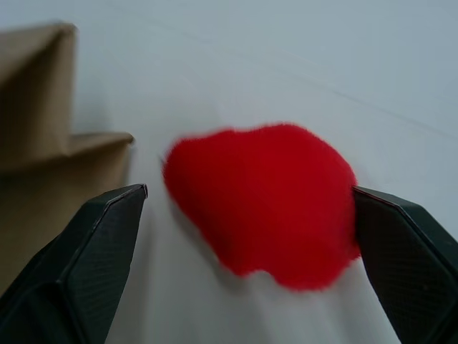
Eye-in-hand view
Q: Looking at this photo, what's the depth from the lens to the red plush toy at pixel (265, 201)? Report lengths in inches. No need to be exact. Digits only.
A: 3
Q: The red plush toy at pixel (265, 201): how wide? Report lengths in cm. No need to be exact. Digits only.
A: 6
